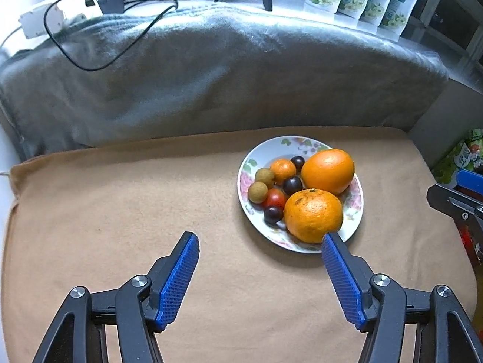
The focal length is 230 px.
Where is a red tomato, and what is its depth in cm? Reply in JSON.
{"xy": [275, 197], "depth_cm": 28.6}
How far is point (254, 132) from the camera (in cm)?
36.5
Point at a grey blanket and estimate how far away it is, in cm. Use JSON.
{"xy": [209, 78], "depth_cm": 25.9}
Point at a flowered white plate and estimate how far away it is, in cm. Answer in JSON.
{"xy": [356, 202], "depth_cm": 30.4}
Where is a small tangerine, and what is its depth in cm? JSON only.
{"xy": [283, 169], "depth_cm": 30.9}
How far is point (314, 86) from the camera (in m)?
0.315
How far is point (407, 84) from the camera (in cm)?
33.3
